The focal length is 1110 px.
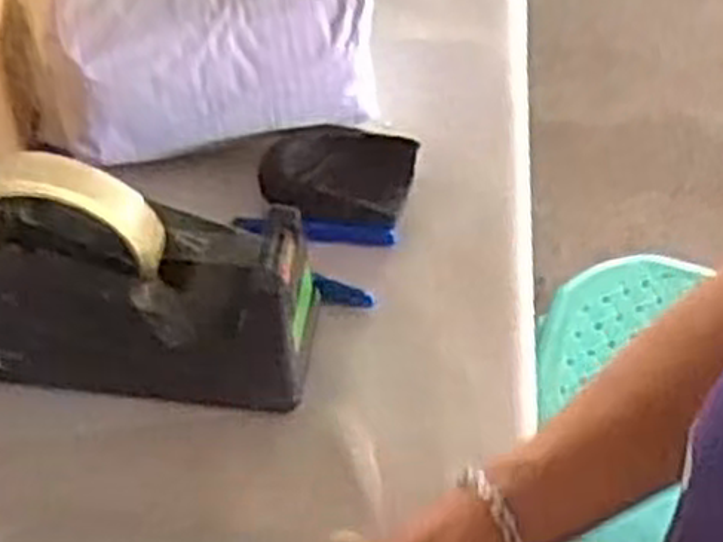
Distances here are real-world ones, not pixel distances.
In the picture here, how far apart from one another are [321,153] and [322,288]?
0.091 metres

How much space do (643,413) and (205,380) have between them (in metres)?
0.237

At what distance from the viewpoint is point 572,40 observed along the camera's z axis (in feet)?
6.211

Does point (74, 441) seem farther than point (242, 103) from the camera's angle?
No

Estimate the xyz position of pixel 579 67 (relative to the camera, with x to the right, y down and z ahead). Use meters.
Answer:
(0.370, -0.344, 1.871)

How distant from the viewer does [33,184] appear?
1.652ft

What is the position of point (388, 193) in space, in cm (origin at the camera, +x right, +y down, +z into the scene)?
(1.6, -4.5, 65.1)

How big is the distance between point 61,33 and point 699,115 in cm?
146.9

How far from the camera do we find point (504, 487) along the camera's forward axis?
400 millimetres

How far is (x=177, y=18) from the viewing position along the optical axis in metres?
0.615

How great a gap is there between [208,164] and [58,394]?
174mm

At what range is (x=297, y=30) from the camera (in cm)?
61.4

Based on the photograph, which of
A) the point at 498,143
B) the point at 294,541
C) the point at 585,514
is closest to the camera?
the point at 585,514

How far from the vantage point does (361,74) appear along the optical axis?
2.098 ft

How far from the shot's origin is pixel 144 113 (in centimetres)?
62.7

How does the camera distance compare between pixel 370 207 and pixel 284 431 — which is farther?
pixel 370 207

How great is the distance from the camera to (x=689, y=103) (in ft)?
6.174

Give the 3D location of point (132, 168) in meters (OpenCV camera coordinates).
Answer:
(-0.134, -0.060, 0.665)

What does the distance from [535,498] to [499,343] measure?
20.3cm

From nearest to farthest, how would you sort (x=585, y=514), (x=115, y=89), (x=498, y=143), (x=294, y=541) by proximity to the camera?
(x=585, y=514), (x=294, y=541), (x=115, y=89), (x=498, y=143)

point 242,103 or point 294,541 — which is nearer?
point 294,541

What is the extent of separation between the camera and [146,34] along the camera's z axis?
61.0 centimetres

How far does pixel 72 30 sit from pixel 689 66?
5.039ft
